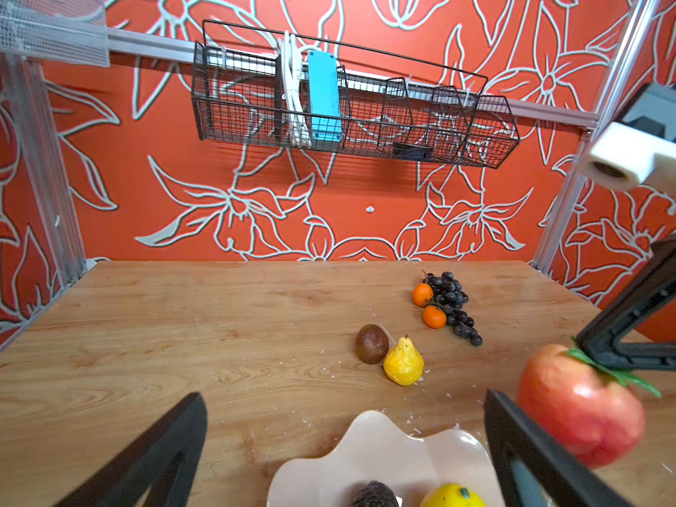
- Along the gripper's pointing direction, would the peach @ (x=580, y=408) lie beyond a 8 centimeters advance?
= No
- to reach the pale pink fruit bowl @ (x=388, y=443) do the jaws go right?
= Yes
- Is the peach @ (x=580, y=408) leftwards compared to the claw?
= No
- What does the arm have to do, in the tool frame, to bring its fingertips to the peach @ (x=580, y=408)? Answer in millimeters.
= 133 right, 59 down, 40 forward
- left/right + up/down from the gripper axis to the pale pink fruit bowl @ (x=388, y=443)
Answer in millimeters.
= 46 right, 203 down
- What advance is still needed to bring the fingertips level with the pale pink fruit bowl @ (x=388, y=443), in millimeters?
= 106
